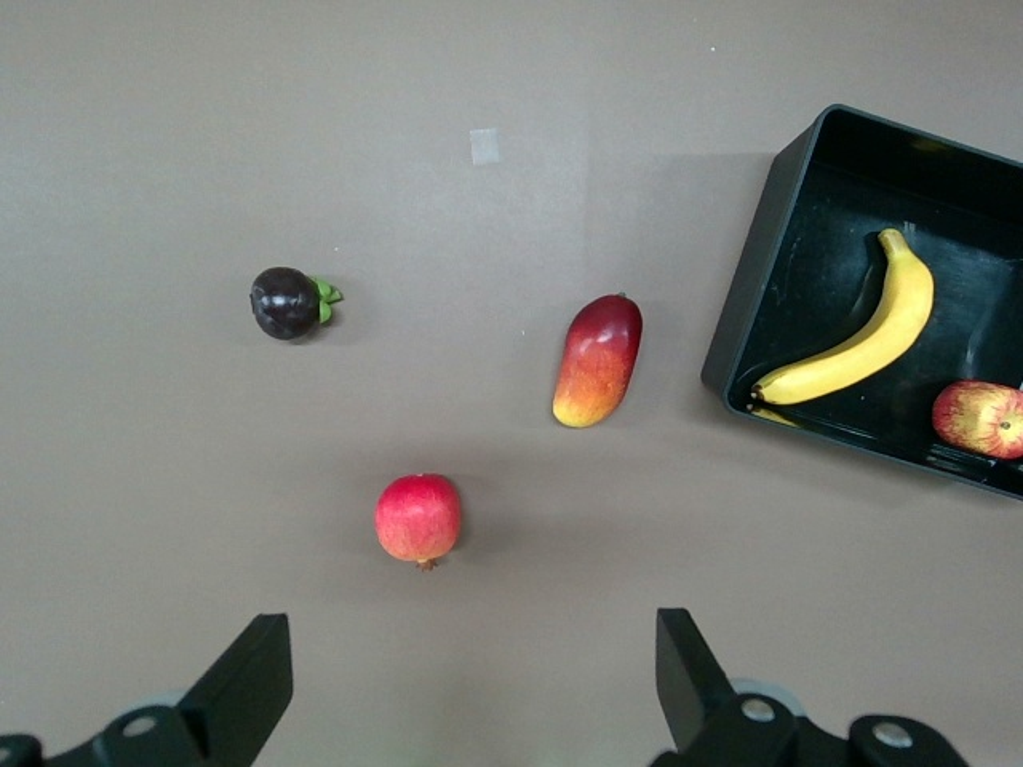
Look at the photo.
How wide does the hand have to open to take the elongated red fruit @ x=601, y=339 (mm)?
The span of the elongated red fruit @ x=601, y=339 from edge to edge is 60 mm.
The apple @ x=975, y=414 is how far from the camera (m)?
In this image, the depth of the apple @ x=975, y=414 is roughly 0.522 m.
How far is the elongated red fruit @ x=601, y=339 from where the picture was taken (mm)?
In camera coordinates, the elongated red fruit @ x=601, y=339 has a depth of 520 mm.
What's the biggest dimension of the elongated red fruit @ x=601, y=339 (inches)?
The longest side of the elongated red fruit @ x=601, y=339 is approximately 4.6 in.
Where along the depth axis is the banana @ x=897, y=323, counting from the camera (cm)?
The camera is separated from the banana @ x=897, y=323 by 53.3 cm.
